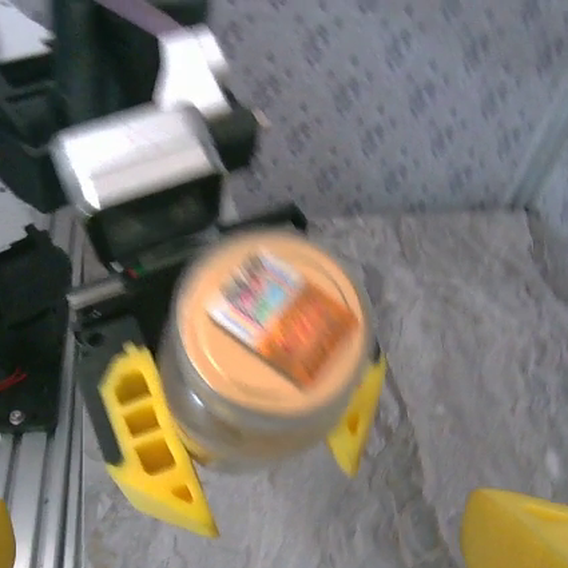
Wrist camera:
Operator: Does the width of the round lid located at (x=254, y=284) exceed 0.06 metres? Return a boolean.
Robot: False
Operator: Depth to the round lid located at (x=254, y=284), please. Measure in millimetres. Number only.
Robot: 104
